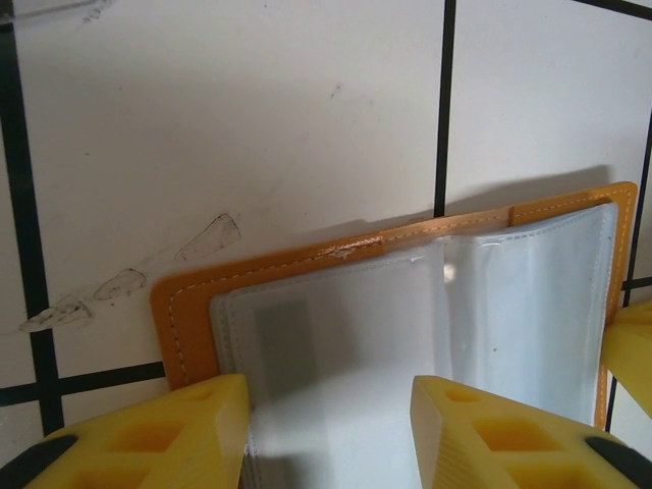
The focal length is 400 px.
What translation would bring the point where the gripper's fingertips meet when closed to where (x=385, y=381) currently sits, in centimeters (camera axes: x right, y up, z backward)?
(1.5, -0.2, -1.4)

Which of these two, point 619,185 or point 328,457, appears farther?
point 619,185

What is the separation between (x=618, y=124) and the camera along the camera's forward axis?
143mm

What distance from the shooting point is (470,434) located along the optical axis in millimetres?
66

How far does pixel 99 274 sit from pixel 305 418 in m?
0.06

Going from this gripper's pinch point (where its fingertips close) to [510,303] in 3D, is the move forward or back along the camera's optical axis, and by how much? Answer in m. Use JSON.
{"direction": "forward", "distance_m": 0.025}

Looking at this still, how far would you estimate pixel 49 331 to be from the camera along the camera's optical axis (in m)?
0.08

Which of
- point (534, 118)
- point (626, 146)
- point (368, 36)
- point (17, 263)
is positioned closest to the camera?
point (17, 263)

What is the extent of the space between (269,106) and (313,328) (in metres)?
0.05

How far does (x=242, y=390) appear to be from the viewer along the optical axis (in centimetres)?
9.1

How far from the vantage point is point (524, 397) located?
0.13 metres

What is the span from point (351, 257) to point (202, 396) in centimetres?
4.8

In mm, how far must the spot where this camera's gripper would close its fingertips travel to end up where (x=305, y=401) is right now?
10

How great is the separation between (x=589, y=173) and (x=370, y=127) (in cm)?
9.0

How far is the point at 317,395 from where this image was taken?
0.10 meters

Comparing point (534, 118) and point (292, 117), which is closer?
point (292, 117)

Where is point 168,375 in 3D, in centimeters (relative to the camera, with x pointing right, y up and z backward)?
(-3.5, -2.9, -9.0)

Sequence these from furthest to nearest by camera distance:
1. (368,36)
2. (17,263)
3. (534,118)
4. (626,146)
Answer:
(626,146) > (534,118) > (368,36) > (17,263)

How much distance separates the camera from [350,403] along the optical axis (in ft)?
0.34

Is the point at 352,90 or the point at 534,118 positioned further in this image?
the point at 534,118

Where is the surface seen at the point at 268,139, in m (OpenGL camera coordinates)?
(-0.013, 0.025, -0.093)

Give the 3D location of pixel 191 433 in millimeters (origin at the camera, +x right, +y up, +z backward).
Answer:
(-22, -31, -66)

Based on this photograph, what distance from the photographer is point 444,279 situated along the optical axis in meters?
0.11

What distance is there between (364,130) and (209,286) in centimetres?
5.4

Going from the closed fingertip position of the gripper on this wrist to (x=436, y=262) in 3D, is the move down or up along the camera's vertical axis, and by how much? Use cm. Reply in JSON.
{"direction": "up", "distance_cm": 3.0}

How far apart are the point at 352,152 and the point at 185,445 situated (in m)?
0.07

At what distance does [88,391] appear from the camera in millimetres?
86
